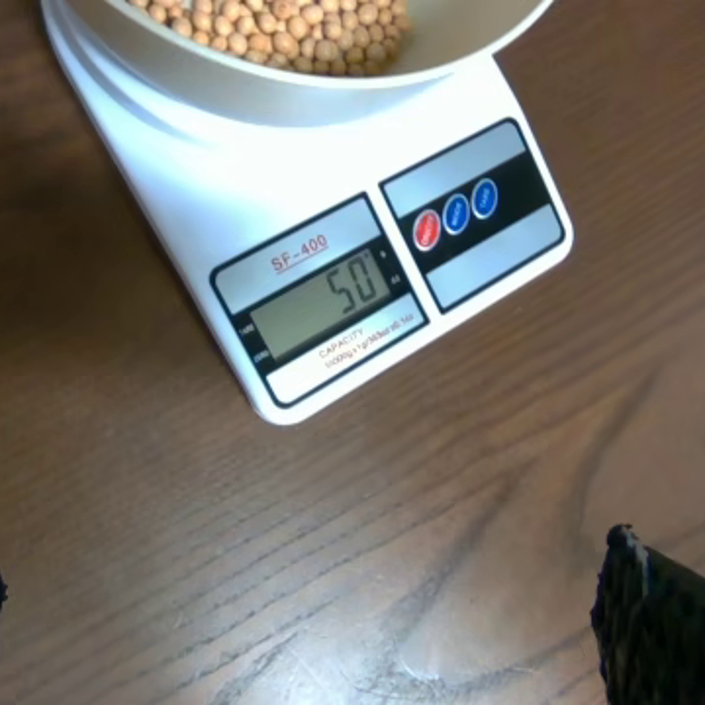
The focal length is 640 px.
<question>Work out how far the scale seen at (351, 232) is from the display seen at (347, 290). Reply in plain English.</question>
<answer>I'd say 22 millimeters.</answer>
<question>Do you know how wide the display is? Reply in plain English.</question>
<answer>Close to 19 millimeters.</answer>
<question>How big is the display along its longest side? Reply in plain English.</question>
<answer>Somewhere around 51 millimeters.</answer>
